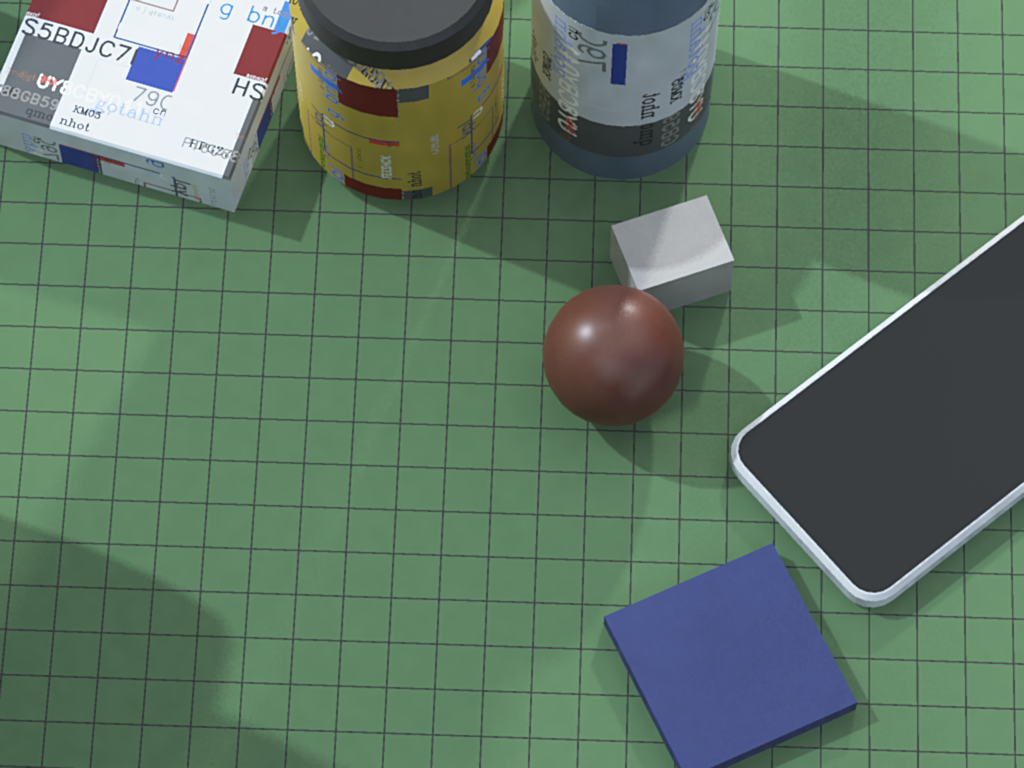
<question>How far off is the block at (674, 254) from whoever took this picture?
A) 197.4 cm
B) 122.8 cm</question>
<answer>B</answer>
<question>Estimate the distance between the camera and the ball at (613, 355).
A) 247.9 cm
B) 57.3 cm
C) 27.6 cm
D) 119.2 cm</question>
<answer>D</answer>
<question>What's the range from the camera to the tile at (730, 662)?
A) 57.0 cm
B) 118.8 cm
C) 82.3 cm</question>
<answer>B</answer>
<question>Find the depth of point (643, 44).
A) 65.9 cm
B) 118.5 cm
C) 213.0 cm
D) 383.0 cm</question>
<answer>B</answer>
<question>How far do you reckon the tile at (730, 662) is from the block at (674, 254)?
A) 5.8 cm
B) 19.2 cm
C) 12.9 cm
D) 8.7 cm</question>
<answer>C</answer>
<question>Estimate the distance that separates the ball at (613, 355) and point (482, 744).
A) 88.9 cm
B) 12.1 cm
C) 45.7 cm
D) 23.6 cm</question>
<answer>B</answer>
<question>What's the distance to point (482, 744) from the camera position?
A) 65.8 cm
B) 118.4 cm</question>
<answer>B</answer>
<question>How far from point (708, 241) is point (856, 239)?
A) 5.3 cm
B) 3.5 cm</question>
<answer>A</answer>
